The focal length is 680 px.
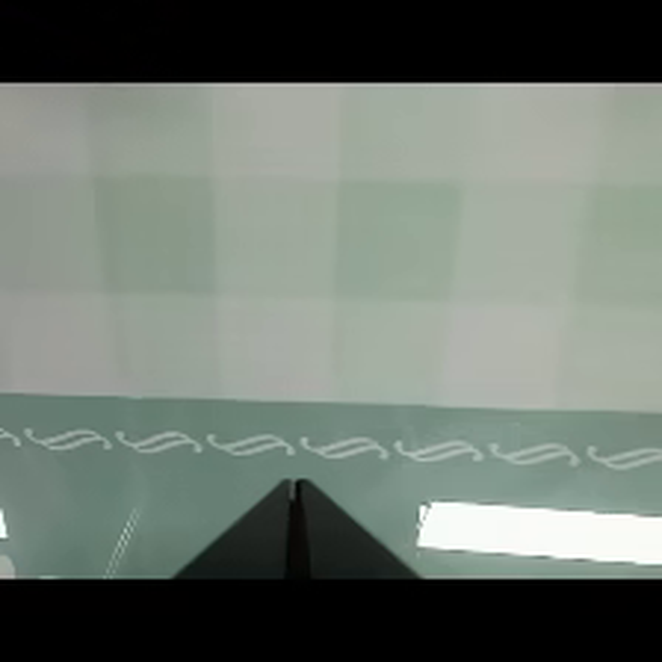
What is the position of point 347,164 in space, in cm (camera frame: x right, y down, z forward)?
(2.0, -6.8, 22.5)

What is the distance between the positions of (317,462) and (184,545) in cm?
7.1

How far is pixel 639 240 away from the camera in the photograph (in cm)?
23.3

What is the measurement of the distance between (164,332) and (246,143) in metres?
0.07

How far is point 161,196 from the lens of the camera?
0.23 m

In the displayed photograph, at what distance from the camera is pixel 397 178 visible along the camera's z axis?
22.7cm

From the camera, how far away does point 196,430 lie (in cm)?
27.1

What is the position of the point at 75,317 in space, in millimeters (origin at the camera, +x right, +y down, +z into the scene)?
(-79, -19, 252)

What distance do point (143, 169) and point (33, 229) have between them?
45 millimetres

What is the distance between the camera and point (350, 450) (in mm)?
271

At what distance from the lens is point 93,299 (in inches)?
9.80

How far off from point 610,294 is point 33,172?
0.671 feet

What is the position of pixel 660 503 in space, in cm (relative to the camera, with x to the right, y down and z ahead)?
(15.0, 5.5, 27.4)

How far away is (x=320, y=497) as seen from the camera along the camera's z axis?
0.18 meters

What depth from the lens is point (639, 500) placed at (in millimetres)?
274

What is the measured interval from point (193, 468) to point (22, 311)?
3.56 inches

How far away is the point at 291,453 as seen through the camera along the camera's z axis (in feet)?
0.90

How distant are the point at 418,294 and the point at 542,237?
4.6 centimetres
